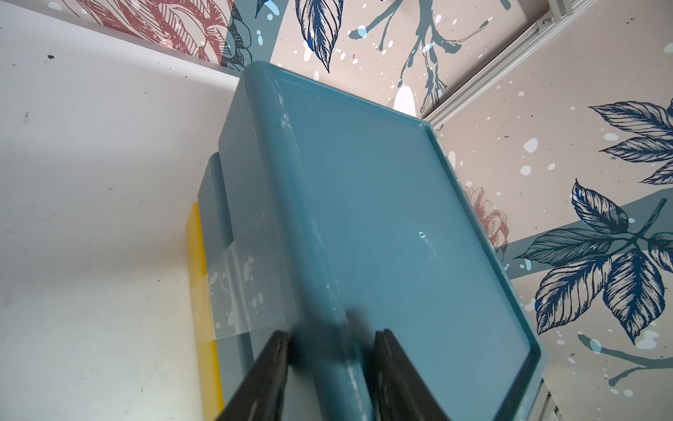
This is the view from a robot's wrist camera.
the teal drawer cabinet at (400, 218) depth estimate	147 mm
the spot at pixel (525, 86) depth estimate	626 mm
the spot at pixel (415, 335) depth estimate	113 mm
